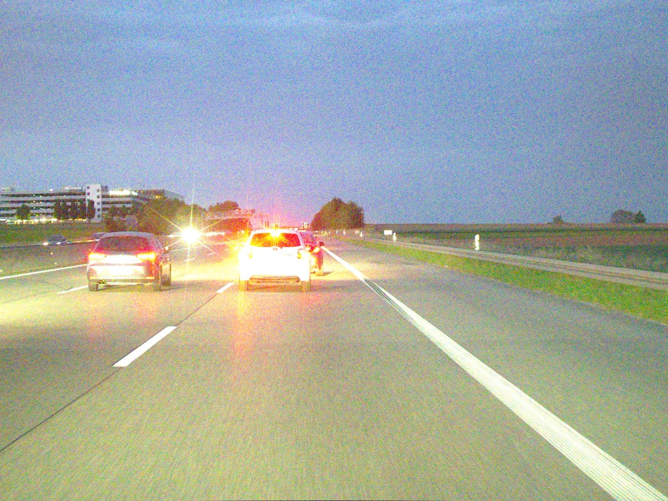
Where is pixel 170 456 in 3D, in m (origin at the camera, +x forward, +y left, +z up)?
(9.42, 1.07, -1.34)

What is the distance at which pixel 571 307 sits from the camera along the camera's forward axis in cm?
2758

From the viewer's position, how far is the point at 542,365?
15871mm

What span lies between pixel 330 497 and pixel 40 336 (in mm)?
12104

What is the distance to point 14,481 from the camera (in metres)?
8.50

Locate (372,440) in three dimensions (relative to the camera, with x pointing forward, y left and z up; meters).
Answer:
(10.26, -0.27, -1.35)

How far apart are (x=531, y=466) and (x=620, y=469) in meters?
0.56

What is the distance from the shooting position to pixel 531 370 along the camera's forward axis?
15.3 meters

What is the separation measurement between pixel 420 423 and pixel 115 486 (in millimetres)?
3422

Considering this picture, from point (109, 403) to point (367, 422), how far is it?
241cm

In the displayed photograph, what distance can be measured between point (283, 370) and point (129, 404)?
10.7 ft

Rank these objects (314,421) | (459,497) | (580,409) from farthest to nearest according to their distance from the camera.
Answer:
(580,409)
(314,421)
(459,497)

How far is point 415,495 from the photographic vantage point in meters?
8.14

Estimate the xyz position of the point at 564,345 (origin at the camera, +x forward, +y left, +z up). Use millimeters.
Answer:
(18666, -3001, -1232)

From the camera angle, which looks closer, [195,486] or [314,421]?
[195,486]

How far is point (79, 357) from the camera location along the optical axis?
658 inches

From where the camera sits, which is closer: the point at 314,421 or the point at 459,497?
the point at 459,497

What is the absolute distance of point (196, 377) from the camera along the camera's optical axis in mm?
14519

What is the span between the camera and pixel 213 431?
35.0ft

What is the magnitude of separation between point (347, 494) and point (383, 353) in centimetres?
929

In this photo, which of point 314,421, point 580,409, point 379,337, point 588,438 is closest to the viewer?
point 588,438

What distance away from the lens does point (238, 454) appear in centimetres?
957

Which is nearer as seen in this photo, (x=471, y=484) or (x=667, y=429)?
(x=471, y=484)
